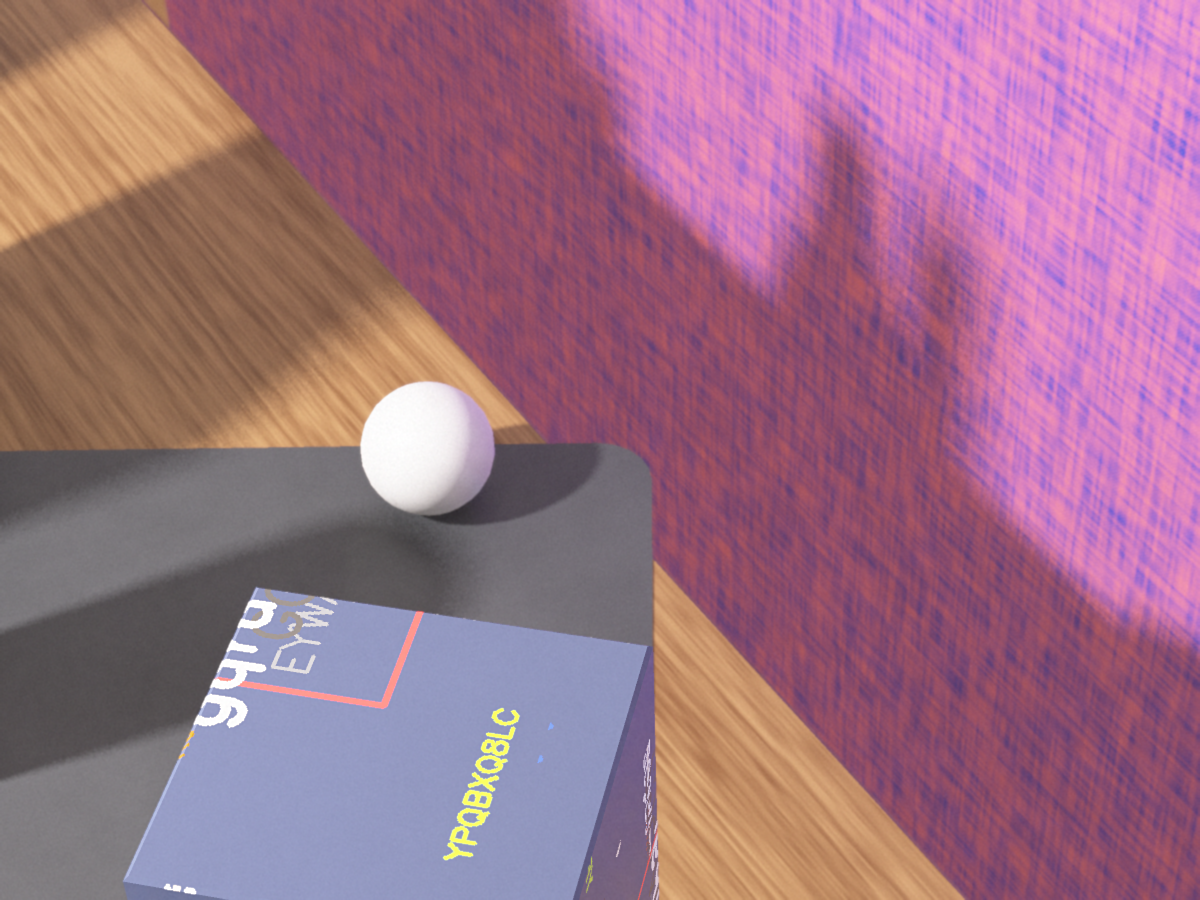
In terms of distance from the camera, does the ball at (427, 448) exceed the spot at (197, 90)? No
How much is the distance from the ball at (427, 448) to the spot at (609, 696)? 33.6 cm
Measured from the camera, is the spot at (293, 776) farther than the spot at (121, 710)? No
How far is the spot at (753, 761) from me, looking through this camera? 71.4 cm
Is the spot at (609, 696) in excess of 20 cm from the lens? Yes
